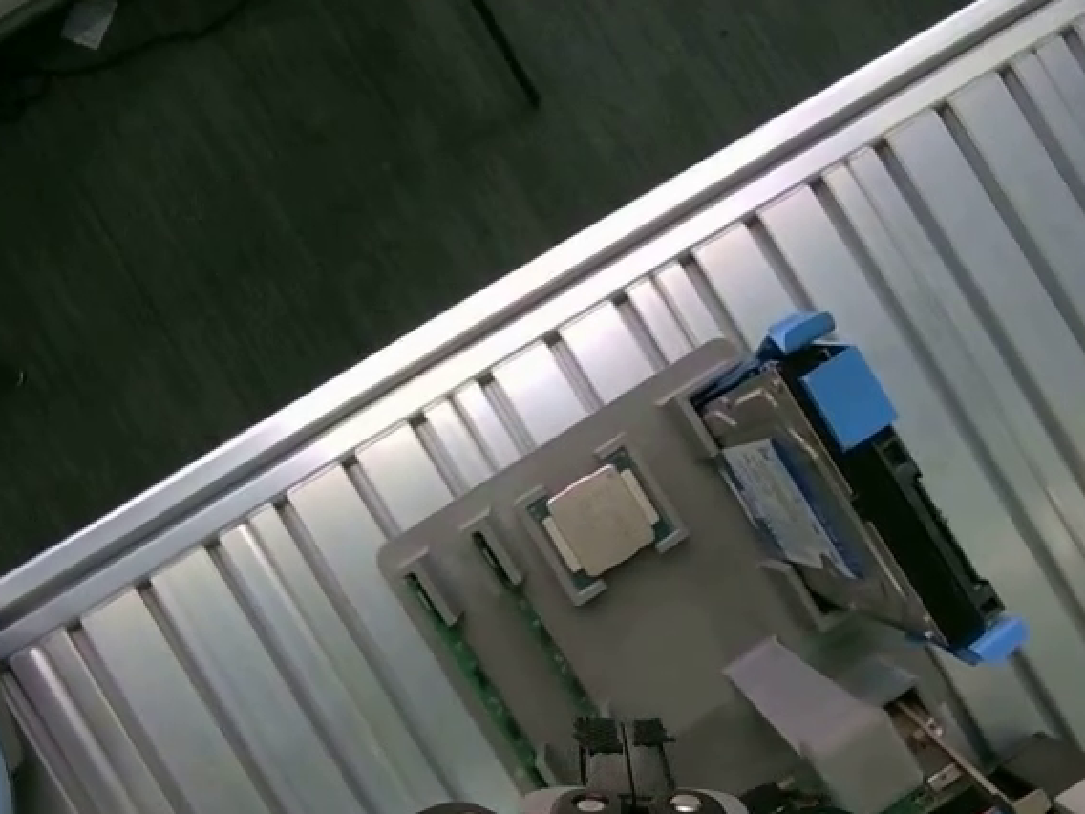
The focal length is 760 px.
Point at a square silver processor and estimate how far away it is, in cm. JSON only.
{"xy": [600, 520], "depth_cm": 36.0}
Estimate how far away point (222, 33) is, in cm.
124.4
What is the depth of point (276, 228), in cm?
121.9
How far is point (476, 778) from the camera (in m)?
0.372
